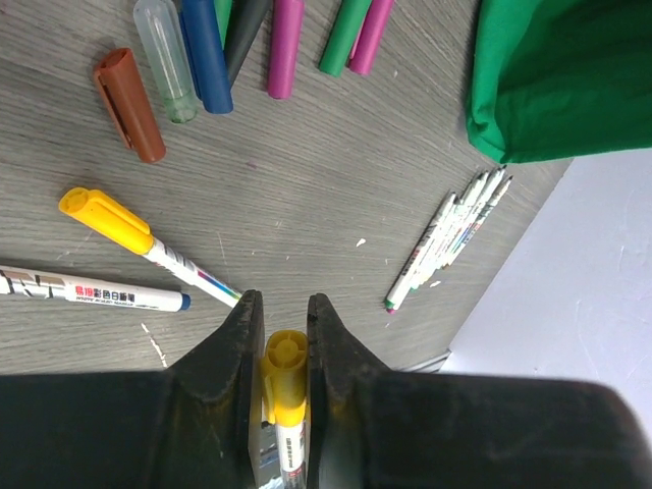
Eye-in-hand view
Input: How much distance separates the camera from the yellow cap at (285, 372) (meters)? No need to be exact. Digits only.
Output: 0.13
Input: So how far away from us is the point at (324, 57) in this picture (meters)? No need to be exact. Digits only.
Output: 0.21
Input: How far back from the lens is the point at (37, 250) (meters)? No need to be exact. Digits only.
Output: 0.16
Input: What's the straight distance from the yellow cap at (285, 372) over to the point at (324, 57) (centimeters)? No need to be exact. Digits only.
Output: 15
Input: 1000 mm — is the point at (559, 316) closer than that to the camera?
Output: Yep
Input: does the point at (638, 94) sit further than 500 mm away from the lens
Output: Nope
